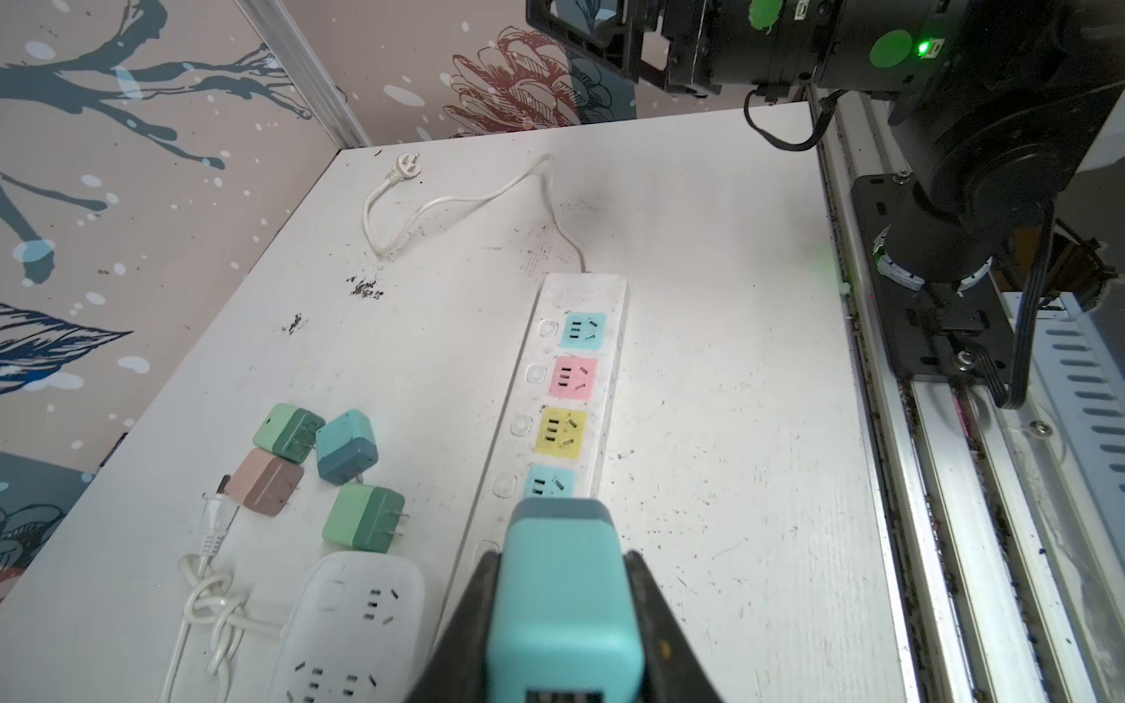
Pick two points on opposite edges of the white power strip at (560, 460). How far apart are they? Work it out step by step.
Real span ≈ 8.3 cm
Endpoints: (494, 440), (600, 473)
Apparent span = √((600 − 494)² + (473 − 440)²) = 111 px
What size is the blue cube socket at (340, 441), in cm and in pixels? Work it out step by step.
Real span ≈ 5.1 cm
Endpoints: (329, 422), (359, 473)
Apparent span = √((359 − 329)² + (473 − 422)²) = 59 px
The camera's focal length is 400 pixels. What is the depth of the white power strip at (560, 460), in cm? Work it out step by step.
Depth = focal length × real span ÷ apparent span = 400 × 8.3 ÷ 111 = 29.9 cm
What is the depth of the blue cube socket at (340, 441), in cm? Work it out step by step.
Depth = focal length × real span ÷ apparent span = 400 × 5.1 ÷ 59 = 34.6 cm
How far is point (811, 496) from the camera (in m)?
0.257
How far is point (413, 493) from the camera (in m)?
0.323
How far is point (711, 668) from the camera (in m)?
0.225
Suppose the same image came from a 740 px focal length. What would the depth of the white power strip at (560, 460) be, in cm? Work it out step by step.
Depth = focal length × real span ÷ apparent span = 740 × 8.3 ÷ 111 = 55.3 cm
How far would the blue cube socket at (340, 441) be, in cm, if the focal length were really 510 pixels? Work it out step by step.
Depth = focal length × real span ÷ apparent span = 510 × 5.1 ÷ 59 = 44.1 cm
